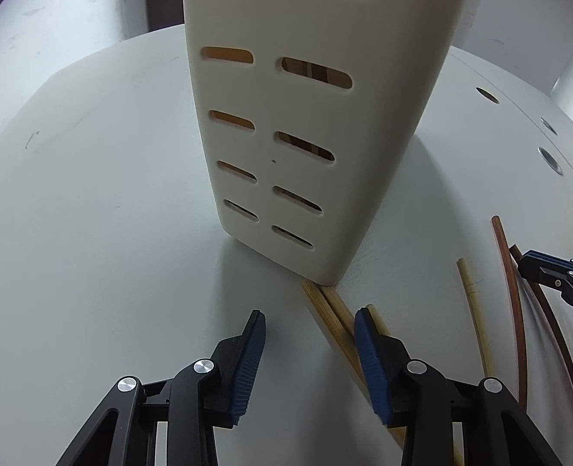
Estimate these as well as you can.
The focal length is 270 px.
the depth at the point at (146, 138) in m?
0.202

Find out if the light wooden chopsticks at (339, 331) is farther than 0.3 m from the camera
no

Quick one: the point at (95, 218) nearer the lens than the point at (252, 411)?
no

